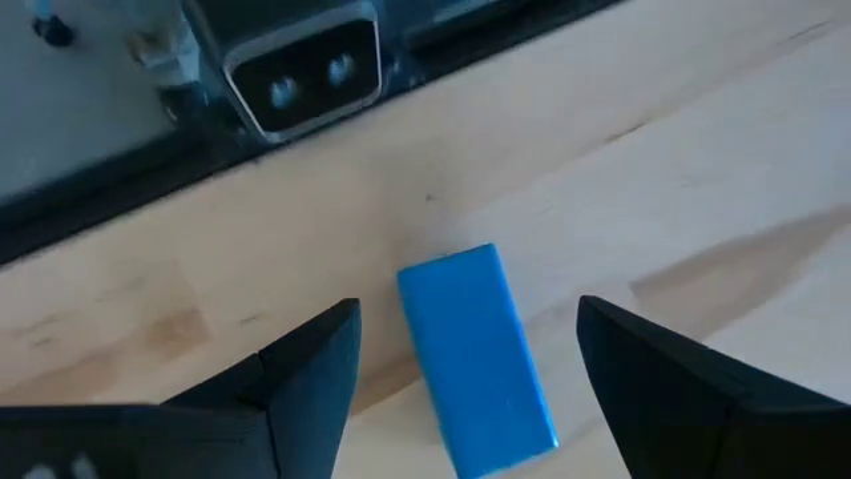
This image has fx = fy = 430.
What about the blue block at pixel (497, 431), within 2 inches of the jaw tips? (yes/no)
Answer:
yes
